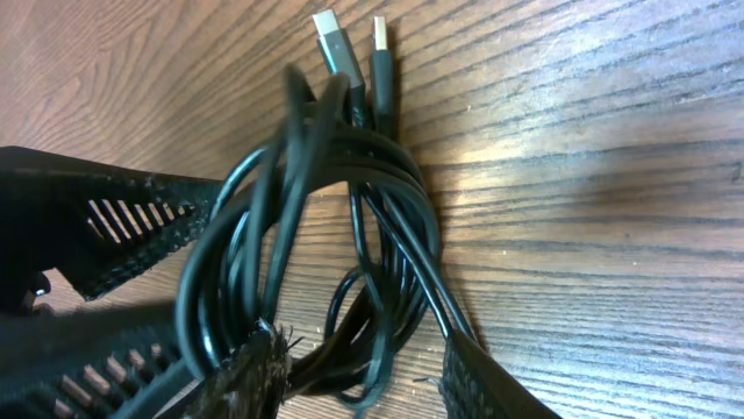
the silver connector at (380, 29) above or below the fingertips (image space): above
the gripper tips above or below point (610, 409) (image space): above
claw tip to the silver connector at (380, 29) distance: 12.2cm
